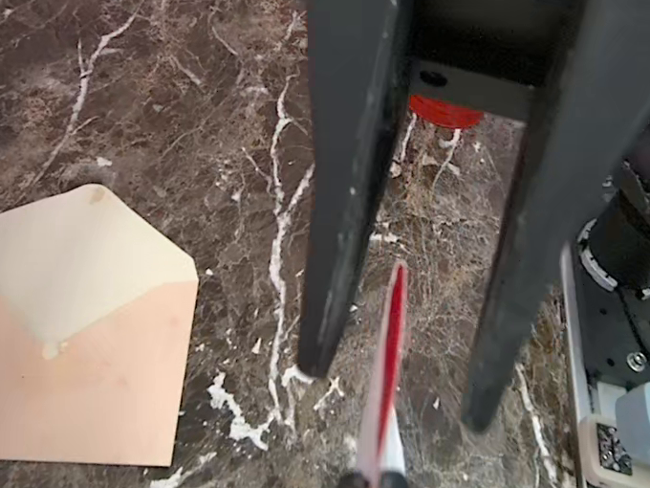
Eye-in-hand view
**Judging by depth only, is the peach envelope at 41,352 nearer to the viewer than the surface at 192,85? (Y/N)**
Y

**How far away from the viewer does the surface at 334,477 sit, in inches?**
15.6 inches

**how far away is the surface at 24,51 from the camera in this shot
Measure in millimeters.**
536 millimeters

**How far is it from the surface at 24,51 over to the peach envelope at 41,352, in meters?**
0.262 meters

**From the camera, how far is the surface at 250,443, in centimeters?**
39.8 centimeters

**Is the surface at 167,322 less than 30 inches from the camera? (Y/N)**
Y

